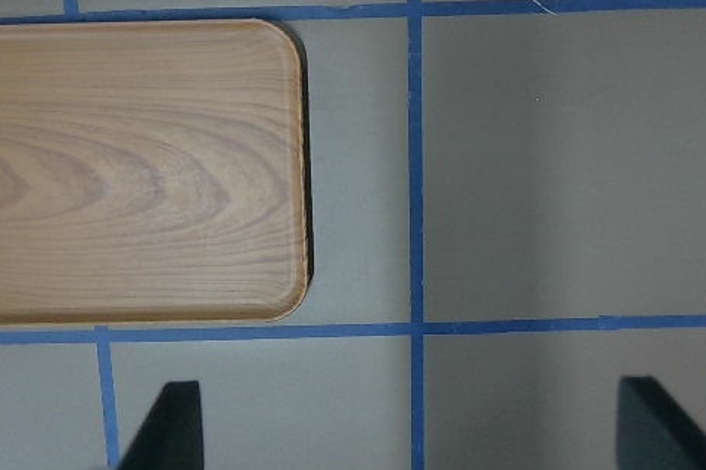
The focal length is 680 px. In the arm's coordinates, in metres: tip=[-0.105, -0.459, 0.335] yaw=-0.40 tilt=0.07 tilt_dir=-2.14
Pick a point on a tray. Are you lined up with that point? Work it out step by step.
Tray: pixel (80, 171)
Spot straight below the gripper: (374, 150)
Error right in the image ≈ -0.216 m
Error up in the image ≈ -0.014 m
Image right, in the arm's axes = (cos(yaw), sin(yaw)) = (cos(-0.40), sin(-0.40)) = (0.921, -0.389)
Image up, in the arm's axes = (-sin(yaw), cos(yaw)) = (0.389, 0.921)
Move = error right × image right + error up × image up = -0.216 × (0.921, -0.389) + (-0.014) × (0.389, 0.921) = (-0.204, 0.071) m
New position = tip + move = (-0.105, -0.459) + (-0.204, 0.071) = (-0.309, -0.388) m
Distance to move = √((-0.204)² + 0.071²) = 0.216 m
Lined up (within 0.02 m)? 0.216 ≥ 0.02, so no
